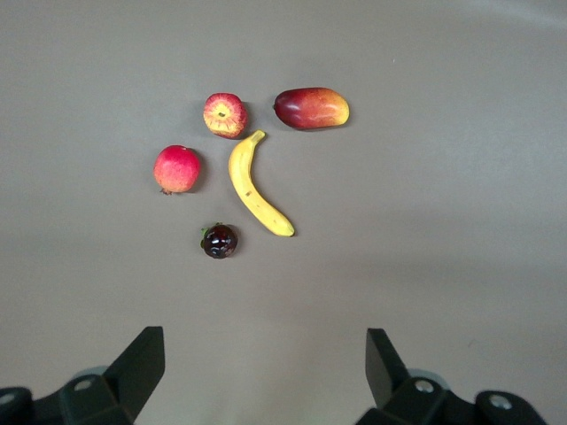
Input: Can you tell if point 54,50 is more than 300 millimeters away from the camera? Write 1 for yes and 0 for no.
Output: 1
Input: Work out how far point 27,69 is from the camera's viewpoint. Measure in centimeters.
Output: About 61.3 centimeters
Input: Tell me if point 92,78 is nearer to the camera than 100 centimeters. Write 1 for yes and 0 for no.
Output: 1
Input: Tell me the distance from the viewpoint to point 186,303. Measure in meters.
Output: About 0.662 meters
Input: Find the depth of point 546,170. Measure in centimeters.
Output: About 58.4 centimeters
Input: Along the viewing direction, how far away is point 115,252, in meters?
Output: About 0.655 meters
